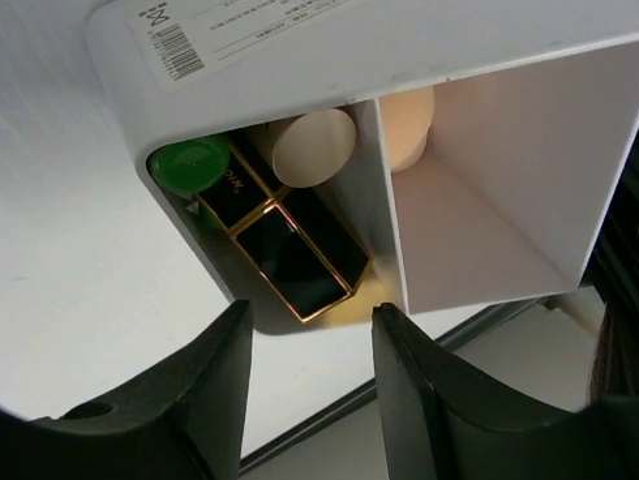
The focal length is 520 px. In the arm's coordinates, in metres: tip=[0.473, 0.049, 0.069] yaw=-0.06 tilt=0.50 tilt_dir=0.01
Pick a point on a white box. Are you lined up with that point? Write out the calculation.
White box: at (520, 20)
Spot straight below the gripper: (295, 284)
Gap right in the image ≈ 0.044 m
Gap up in the image ≈ 0.079 m
Image right, in the arm's axes = (cos(yaw), sin(yaw)) = (cos(-0.06), sin(-0.06)) = (0.998, -0.060)
Image up, in the arm's axes = (-sin(yaw), cos(yaw)) = (0.060, 0.998)
Move = gap right × image right + gap up × image up = 0.044 × (0.998, -0.060) + 0.079 × (0.060, 0.998) = (0.049, 0.076) m
Goal = tip + move = (0.473, 0.049) + (0.049, 0.076) = (0.522, 0.125) m
Length of the move = √(0.049² + 0.076²) = 0.090 m
Lined up (within 0.02 m)? 0.090 ≥ 0.02, so no
